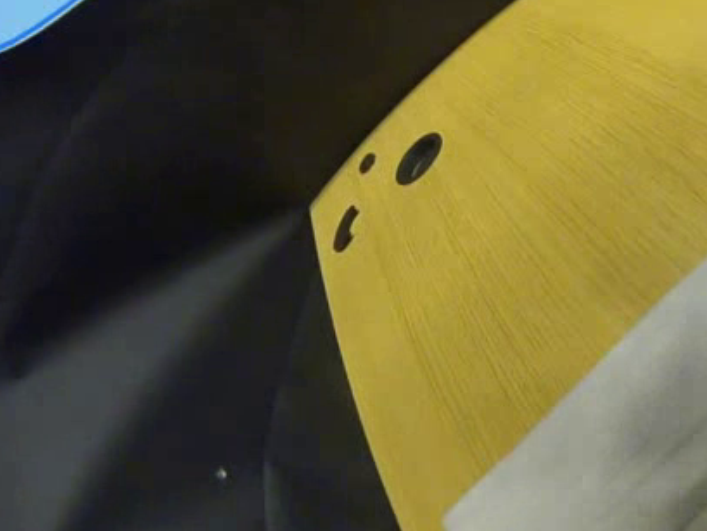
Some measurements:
[request] For this photo, is point <662, 33> or point <521, 52> closer to the camera?
[reply] point <662, 33>
[request] Say the depth of the round wooden table at pixel <626, 125>. Answer in inches. Digits only.
[reply] 7.9
[request] Measure point <628, 173> to the round wooden table at pixel <626, 125>, straight line. Answer in inches. Digits only.
[reply] 1.2
[request] Out of point <477, 199> and point <628, 173>, which one is the farther away?
[reply] point <477, 199>
